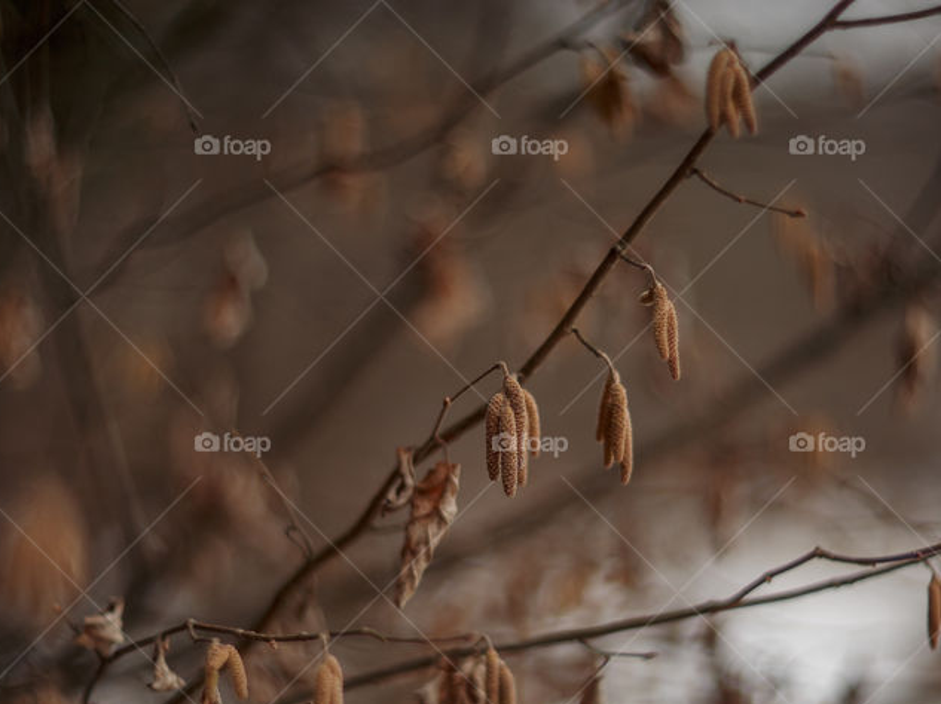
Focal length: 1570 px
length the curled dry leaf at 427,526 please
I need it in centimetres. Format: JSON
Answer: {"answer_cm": 5}
